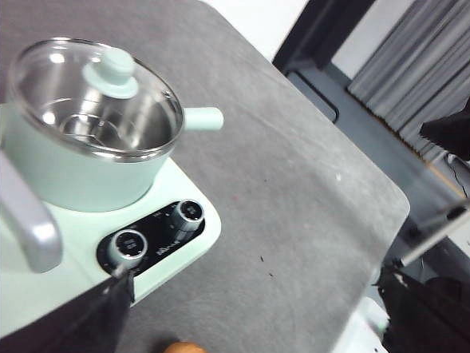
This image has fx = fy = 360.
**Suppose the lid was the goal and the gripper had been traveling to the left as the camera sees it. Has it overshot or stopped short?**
stopped short

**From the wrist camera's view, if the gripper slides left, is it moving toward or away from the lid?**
toward

